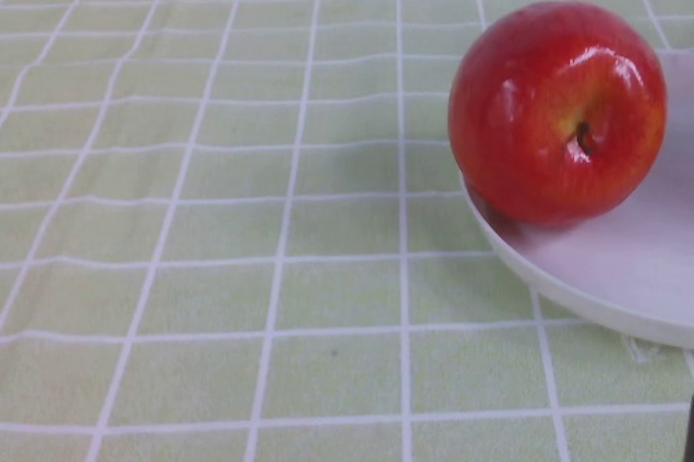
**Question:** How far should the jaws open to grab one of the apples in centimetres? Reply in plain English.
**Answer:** About 7.8 cm across.

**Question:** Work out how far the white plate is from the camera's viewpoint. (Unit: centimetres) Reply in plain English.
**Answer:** Close to 31.4 cm.

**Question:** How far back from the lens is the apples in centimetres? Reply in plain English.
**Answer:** That's 28.2 cm.

